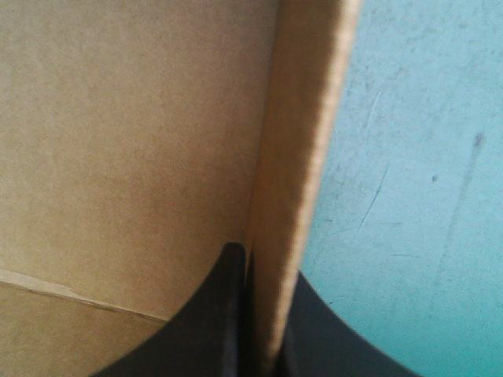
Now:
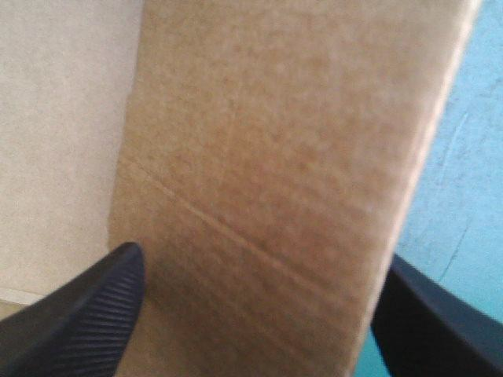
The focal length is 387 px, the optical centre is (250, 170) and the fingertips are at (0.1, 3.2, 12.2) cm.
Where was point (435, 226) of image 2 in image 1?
[363, 169]
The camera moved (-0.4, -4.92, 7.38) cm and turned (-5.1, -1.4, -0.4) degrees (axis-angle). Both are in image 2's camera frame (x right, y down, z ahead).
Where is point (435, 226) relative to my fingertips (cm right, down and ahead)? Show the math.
In image 1: (363, 169)
Lens distortion: small
Corrected for the turn = (363, 169) rotated by (5.1, 1.4, 0.4) degrees = (374, 135)
Disparity in y = 135 - 226 = -91 px
Pixels from centre = 135 - 170 = -35 px
Depth = (focal length * move down - pixels from centre * move ahead) / disparity = (387 * (-4.92) - (-35) * 7.38) / (-91) = (-1904.04 - (-258.3)) / (-91) = -1645.74 / (-91) = 18.1 cm
Right of the camera = (x - centre x) * depth / focal length = (435 - 250) * 18.1 / 387 = 8.7 cm
Down from the camera = (y - centre y) * depth / focal length = (226 - 170) * 18.1 / 387 = 2.6 cm
Offset = (right, down, depth) - fingertips = (8.7, 2.6, 18.1) - (0.1, 3.2, 12.2) = (8.6, -0.6, 5.9) cm
Is that point where the fingertips would close? no
